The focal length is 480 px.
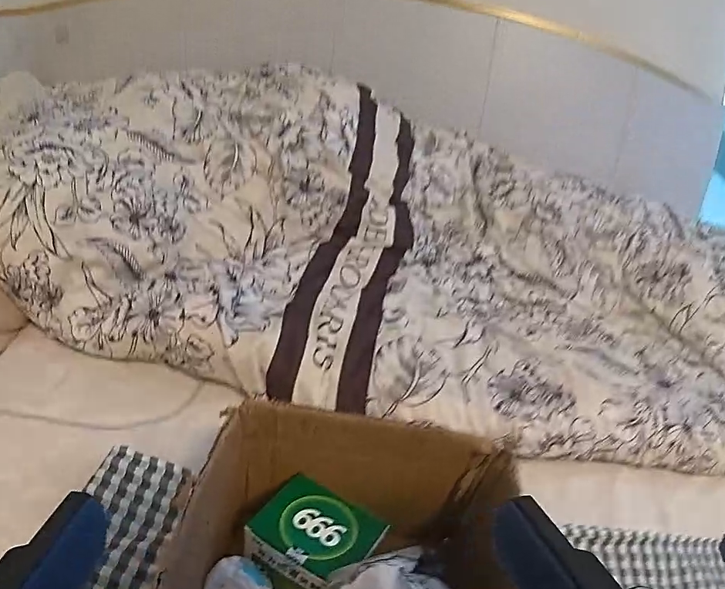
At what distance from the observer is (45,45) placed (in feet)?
3.553

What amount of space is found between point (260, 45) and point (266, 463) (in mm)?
1092

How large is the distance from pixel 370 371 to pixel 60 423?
0.378 metres

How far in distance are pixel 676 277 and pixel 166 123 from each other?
912mm

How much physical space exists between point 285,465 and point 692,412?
22.87 inches

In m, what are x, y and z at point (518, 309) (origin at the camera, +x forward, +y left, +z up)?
(0.723, -0.247, -0.018)

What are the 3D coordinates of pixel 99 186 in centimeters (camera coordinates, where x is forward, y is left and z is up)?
(60.2, 37.1, 17.0)

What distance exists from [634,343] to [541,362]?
8.57 inches

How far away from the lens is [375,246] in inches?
29.19

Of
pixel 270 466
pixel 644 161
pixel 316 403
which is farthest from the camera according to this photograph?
pixel 644 161

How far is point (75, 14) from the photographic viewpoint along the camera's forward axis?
104.8 centimetres

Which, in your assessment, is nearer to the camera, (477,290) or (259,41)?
(477,290)

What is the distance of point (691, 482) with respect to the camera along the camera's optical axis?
53.2cm

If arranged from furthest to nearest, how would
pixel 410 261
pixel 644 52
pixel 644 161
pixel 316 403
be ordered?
1. pixel 644 161
2. pixel 644 52
3. pixel 410 261
4. pixel 316 403

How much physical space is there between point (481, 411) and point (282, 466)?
0.854 feet

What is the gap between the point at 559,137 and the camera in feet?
3.737

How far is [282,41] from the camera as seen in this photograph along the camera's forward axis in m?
1.091

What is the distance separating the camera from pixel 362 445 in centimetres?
35.9

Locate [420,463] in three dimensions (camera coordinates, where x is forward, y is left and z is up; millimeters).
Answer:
(366, -49, -135)

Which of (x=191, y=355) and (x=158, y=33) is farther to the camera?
(x=158, y=33)

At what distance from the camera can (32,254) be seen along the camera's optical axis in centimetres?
54.8

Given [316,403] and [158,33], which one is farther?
[158,33]

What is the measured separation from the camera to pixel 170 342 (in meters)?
0.542
